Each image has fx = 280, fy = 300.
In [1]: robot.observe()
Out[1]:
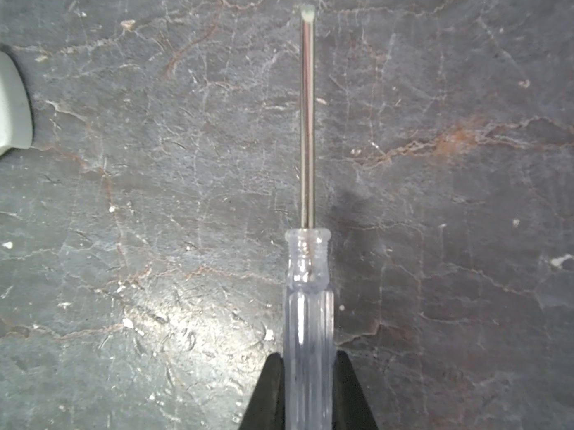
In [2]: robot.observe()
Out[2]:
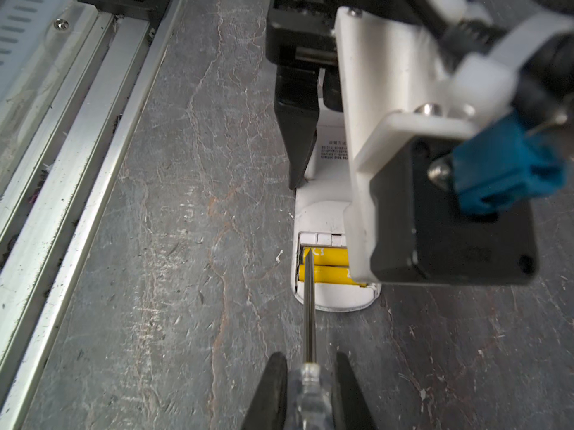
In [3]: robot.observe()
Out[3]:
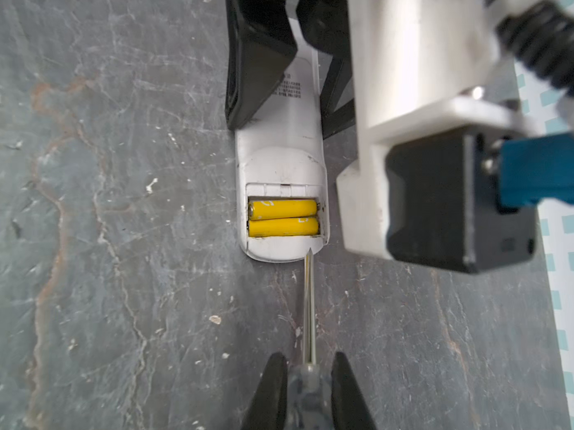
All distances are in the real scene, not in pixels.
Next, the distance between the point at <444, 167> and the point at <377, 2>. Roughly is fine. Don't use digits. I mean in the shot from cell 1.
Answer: Sixty-eight millimetres.
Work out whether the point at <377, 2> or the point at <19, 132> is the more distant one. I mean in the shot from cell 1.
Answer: The point at <19, 132>.
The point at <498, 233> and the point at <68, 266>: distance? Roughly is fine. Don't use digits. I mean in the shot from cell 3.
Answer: One hundred sixty millimetres.
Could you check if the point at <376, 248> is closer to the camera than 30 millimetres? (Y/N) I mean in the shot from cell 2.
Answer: N.
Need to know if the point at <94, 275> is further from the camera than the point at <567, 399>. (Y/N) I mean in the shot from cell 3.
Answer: N.
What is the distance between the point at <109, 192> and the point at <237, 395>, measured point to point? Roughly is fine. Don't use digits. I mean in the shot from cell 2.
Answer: One hundred forty-eight millimetres.
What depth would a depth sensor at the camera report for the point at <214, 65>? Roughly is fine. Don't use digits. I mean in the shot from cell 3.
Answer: One hundred eighty-three millimetres.
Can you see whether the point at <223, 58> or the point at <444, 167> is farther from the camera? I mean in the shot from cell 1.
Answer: The point at <223, 58>.
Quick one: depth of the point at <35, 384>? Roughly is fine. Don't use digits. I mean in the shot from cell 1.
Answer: One hundred thirty-nine millimetres.
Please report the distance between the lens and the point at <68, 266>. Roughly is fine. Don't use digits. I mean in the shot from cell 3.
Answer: One hundred thirty millimetres.
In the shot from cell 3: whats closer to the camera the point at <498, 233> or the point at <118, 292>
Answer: The point at <498, 233>.
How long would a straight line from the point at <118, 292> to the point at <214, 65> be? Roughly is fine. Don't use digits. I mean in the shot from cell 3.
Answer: One hundred thirty-seven millimetres.
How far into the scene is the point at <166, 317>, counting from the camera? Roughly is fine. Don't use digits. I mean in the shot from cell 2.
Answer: One hundred seventy-two millimetres.
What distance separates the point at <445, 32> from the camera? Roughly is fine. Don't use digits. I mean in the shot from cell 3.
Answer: Seventy millimetres.
